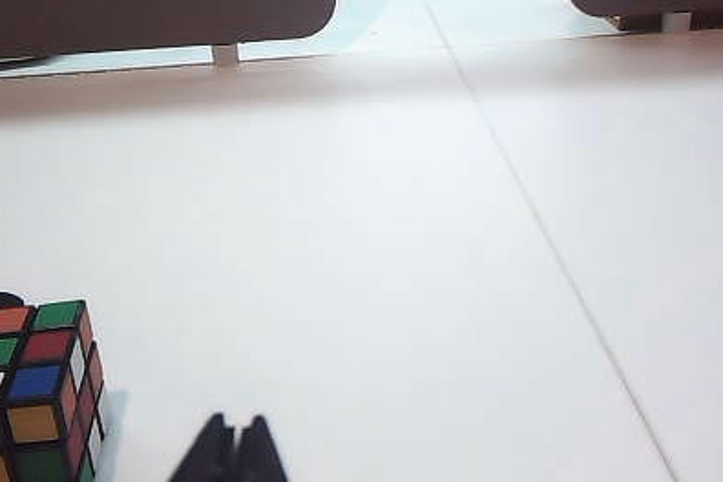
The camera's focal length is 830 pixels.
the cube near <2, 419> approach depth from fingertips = 0.123 m
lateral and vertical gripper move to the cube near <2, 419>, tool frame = 0.099 m left / 0.146 m down
